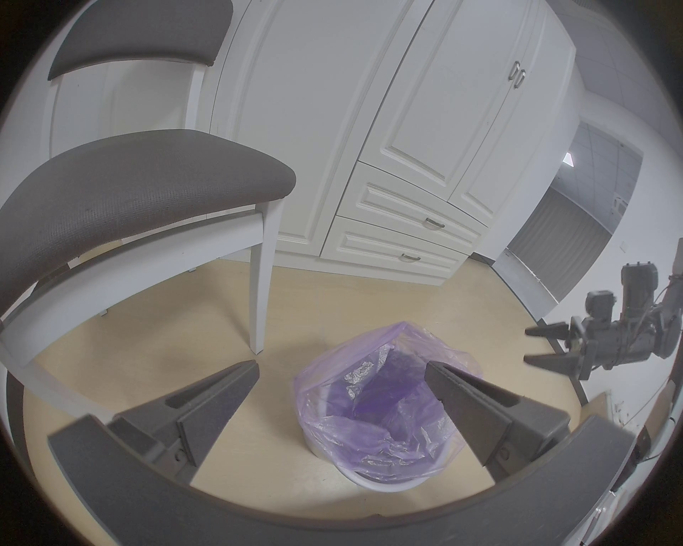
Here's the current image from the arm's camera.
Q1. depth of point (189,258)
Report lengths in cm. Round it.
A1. 14 cm.

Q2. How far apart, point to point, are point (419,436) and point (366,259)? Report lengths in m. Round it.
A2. 0.62 m.

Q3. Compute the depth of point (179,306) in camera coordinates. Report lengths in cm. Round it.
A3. 42 cm.

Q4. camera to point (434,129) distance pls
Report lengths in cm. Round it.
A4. 43 cm.

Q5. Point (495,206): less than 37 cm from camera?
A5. No.

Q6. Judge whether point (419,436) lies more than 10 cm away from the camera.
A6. Yes.

